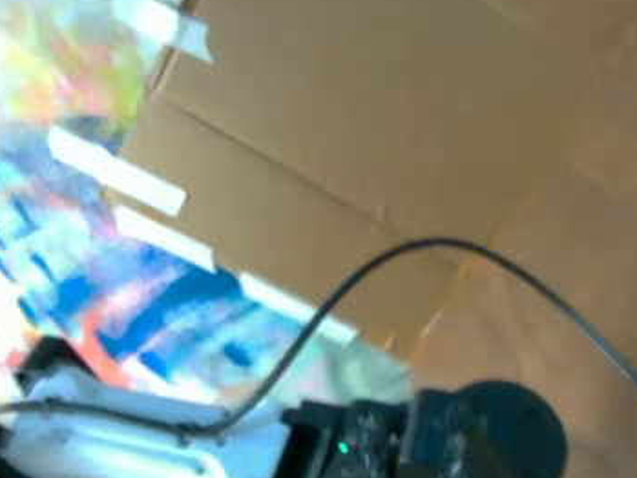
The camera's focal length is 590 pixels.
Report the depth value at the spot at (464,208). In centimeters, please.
The spot at (464,208) sits about 97.4cm away.
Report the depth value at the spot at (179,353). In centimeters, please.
The spot at (179,353) sits about 113.9cm away.
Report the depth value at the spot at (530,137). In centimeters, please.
The spot at (530,137) sits about 92.0cm away.
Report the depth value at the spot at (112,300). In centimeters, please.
The spot at (112,300) sits about 111.4cm away.
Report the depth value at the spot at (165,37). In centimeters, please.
The spot at (165,37) sits about 95.6cm away.
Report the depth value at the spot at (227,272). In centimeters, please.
The spot at (227,272) sits about 108.0cm away.
